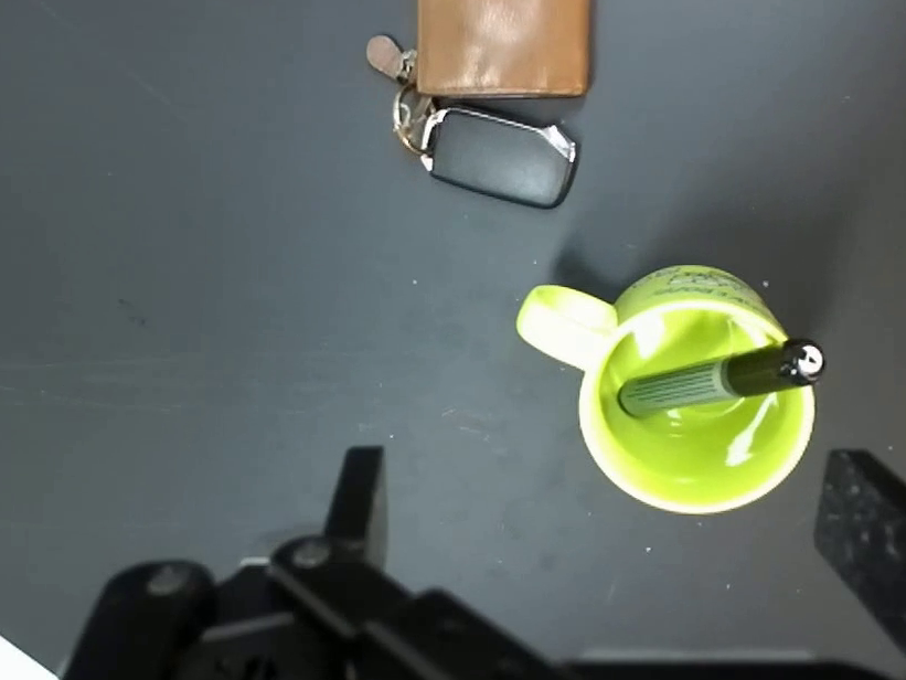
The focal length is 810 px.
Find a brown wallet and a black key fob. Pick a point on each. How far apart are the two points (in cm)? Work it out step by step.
Brown wallet: at (503, 29), depth: about 35.6 cm
Black key fob: at (499, 156), depth: about 38.4 cm
Gap in the image plane: about 4.8 cm
Depth gap = 38.4 - 35.6 = 2.8 cm
Distance = sqrt(gap in the image plane^2 + depth gap^2) = sqrt(4.8^2 + 2.8^2) = 5.6 cm
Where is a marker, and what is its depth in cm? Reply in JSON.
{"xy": [764, 371], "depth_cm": 28.7}
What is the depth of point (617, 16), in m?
0.36
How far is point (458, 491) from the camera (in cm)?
45.7
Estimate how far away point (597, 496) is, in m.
0.44
